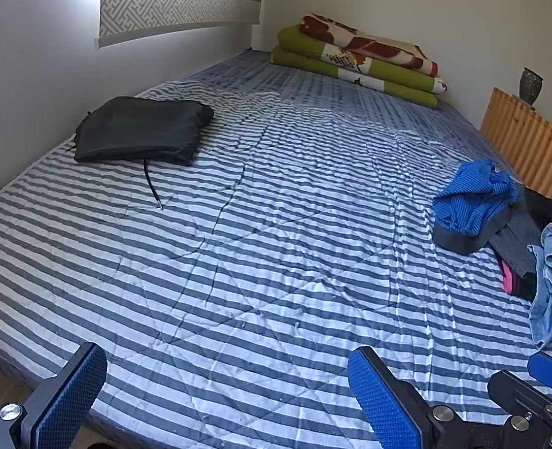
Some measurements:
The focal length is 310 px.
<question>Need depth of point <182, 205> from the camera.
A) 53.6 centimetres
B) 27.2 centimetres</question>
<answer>A</answer>
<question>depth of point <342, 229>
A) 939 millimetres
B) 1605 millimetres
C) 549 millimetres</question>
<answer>C</answer>
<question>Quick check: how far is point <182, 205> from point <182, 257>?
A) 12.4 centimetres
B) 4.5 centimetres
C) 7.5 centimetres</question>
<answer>A</answer>
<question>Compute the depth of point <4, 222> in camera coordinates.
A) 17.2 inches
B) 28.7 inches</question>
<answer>A</answer>
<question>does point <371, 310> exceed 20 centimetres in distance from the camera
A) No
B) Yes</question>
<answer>B</answer>
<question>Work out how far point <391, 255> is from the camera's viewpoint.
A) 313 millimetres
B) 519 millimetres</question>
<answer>B</answer>
